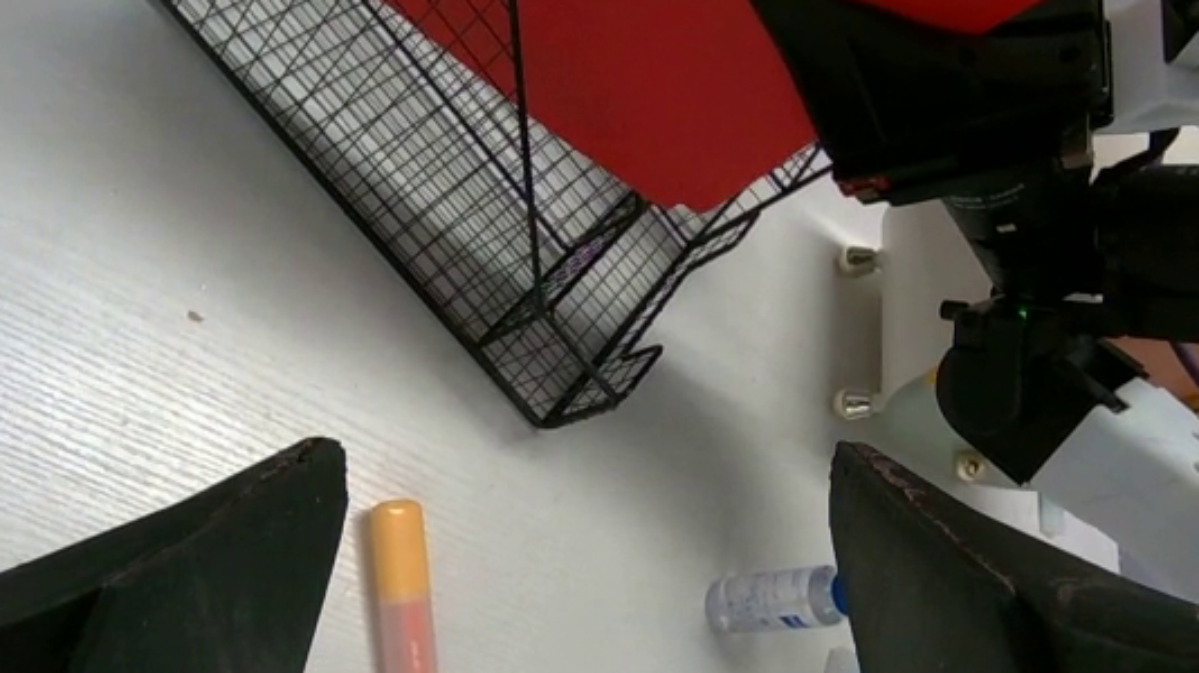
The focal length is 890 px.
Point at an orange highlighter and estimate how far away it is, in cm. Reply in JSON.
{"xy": [398, 528], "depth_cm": 39.7}
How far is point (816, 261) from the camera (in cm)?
68.2
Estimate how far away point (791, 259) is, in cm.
66.2
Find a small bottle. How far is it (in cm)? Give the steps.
Position in the image: (782, 600)
Edges: (773, 573), (777, 629)
Span in pixels = sqrt((777 - 773)^2 + (629 - 573)^2) = 56 px
Real span ≈ 3.0 cm
Depth = focal length * real span / span in pixels = 890 * 3.0 / 56 = 47.7 cm
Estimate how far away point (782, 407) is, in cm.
61.0
